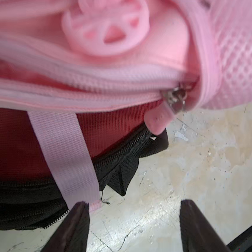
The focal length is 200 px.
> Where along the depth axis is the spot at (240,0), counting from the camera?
2.9 in
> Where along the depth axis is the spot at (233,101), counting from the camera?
3.2 in
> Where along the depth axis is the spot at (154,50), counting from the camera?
2.9 in
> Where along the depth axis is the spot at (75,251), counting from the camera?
3.3 in
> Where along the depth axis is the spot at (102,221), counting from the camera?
8.4 in
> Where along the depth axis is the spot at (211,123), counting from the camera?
11.1 in
